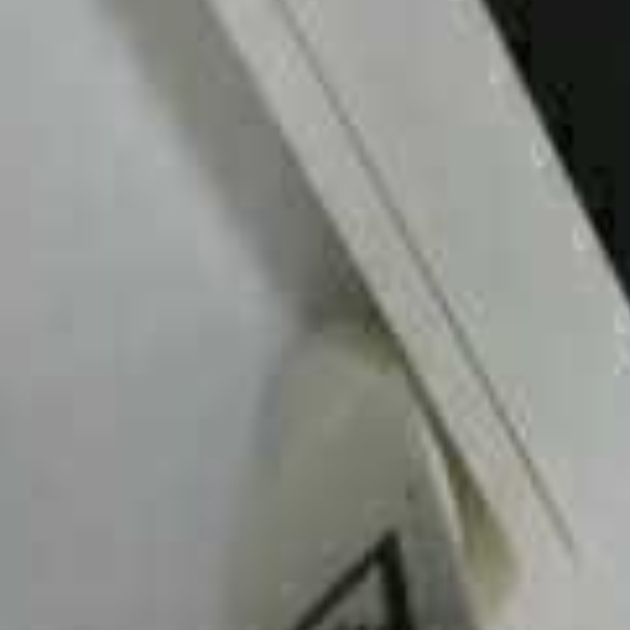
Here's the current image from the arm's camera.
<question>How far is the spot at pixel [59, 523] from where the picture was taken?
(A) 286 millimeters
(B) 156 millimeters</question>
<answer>B</answer>
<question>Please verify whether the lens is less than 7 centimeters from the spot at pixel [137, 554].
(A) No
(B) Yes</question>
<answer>A</answer>
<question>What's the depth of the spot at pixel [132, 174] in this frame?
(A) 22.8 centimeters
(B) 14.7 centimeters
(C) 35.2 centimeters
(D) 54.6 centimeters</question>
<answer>B</answer>
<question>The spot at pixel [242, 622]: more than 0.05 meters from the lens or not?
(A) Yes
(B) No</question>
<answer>A</answer>
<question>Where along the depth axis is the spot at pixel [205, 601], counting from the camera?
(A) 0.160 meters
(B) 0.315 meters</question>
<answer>A</answer>
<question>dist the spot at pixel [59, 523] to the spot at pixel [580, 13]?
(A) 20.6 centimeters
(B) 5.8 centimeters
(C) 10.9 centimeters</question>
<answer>C</answer>
